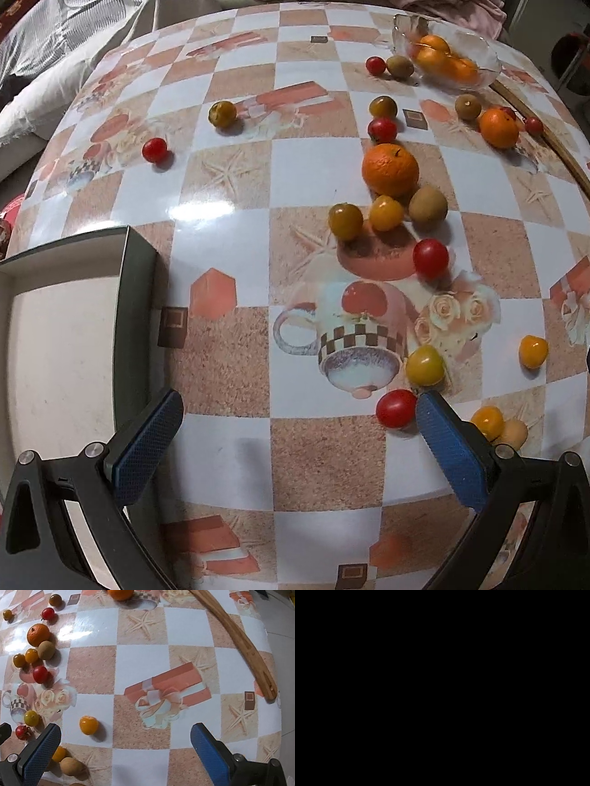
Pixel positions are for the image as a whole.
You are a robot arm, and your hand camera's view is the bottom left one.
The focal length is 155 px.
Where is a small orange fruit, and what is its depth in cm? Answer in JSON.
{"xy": [89, 725], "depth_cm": 15.9}
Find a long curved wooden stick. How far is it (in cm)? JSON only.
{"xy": [217, 610], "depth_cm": 18.0}
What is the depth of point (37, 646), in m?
0.197
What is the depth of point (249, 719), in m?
0.153
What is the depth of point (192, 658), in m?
0.181
